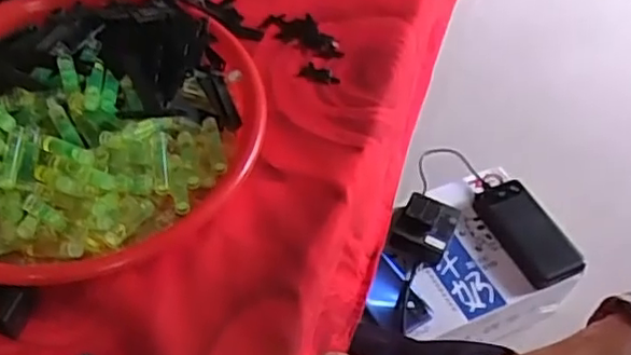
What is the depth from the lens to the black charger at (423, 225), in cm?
88.0
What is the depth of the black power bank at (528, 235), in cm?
88.7
